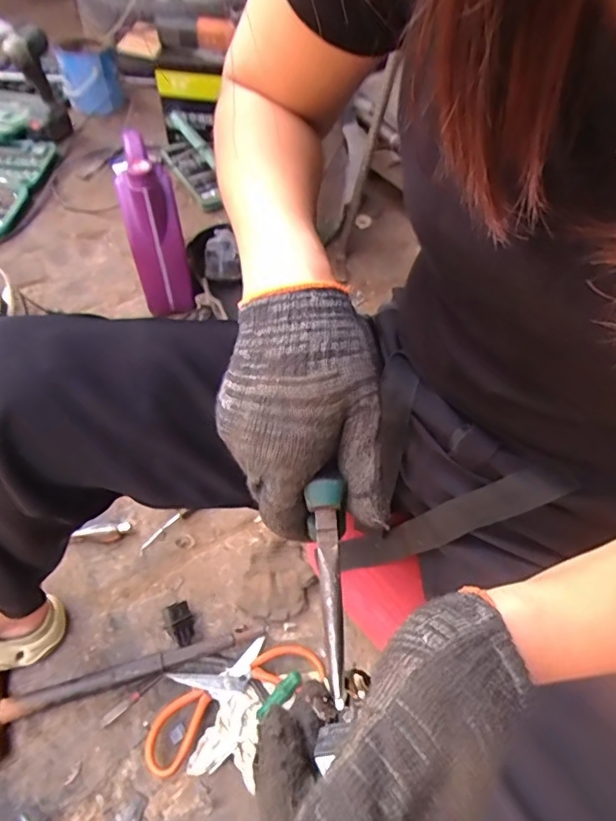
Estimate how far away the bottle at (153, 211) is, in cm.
92.5
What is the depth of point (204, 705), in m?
0.627
